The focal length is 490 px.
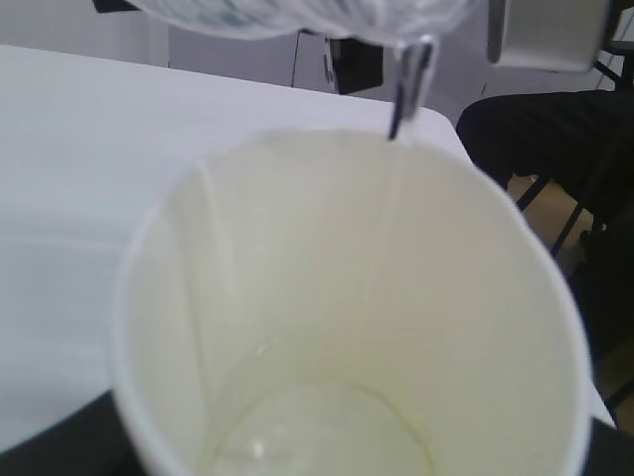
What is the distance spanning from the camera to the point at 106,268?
0.822ft

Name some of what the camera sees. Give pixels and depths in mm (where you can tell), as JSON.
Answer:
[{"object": "paper cup", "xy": [327, 298]}, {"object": "dark chair", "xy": [555, 149], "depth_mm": 1030}, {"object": "bottle", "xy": [298, 13]}]

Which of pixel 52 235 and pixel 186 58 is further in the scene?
pixel 186 58

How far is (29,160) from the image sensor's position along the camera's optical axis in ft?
1.039

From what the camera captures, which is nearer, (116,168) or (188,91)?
(116,168)

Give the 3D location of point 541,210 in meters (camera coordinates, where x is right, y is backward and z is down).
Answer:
(0.809, -1.770, -0.040)

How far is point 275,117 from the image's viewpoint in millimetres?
430

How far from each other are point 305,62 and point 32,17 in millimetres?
875

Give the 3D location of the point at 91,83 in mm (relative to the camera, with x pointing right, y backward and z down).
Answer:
(-194, -423, -119)

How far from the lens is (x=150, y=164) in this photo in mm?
336

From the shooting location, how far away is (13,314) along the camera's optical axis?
0.717 feet

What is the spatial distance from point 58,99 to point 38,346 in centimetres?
25.0

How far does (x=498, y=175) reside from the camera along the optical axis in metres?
1.095

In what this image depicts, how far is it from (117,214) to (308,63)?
135.4 cm

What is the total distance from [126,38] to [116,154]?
975 mm

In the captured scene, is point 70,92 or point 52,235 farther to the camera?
point 70,92

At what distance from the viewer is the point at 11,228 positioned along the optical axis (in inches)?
10.34

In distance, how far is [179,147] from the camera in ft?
1.186
